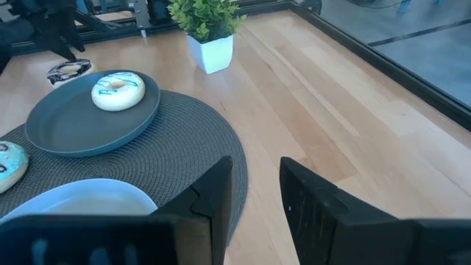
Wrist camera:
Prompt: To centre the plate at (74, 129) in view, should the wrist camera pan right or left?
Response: left

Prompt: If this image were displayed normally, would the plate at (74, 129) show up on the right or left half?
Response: left

